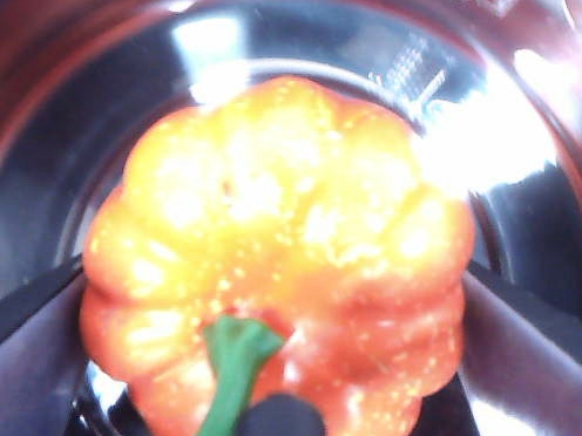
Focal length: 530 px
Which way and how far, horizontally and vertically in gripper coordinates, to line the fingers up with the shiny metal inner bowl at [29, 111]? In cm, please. Go 7.1 centimeters to the left and 2.8 centimeters up.
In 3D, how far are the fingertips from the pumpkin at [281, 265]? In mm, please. That's about 35 millimeters.
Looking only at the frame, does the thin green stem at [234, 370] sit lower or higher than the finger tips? In the frame, the thin green stem at [234, 370] appears lower than the finger tips.
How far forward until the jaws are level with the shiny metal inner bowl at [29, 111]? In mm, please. About 35 millimeters, forward only.
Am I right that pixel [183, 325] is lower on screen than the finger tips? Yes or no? Yes.
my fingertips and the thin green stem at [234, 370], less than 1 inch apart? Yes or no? No
